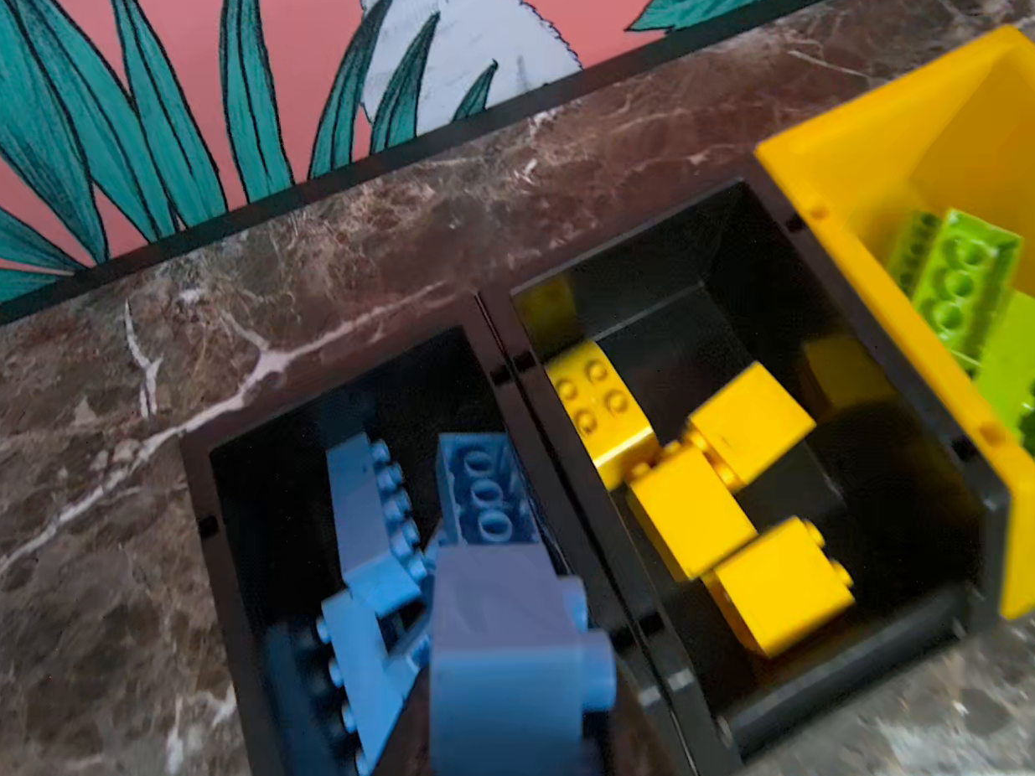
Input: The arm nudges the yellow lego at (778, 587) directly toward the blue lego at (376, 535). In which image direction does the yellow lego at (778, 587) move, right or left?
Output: left
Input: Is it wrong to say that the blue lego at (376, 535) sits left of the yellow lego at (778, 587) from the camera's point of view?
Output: no
